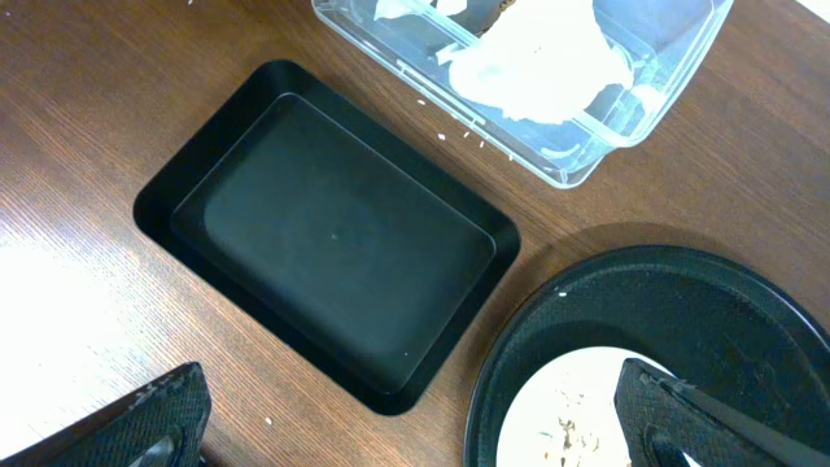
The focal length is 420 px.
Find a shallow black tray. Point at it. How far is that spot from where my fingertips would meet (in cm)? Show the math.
Where the fingertips would meet: pixel (412, 383), depth ≈ 9.5 cm
Shallow black tray: pixel (350, 245), depth ≈ 37.4 cm
Forward = object depth - fingertip depth = 37.4 - 9.5 = 27.9 cm
Right of the fingertips ≈ -5.7 cm
Down from the fingertips ≈ -2.3 cm
Total distance = √(forward² + right² + down²) = √(27.9² + (-5.7)² + (-2.3)²) = 28.6 cm
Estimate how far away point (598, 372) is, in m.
0.361
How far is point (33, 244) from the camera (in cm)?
35.3
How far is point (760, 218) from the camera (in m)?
0.419
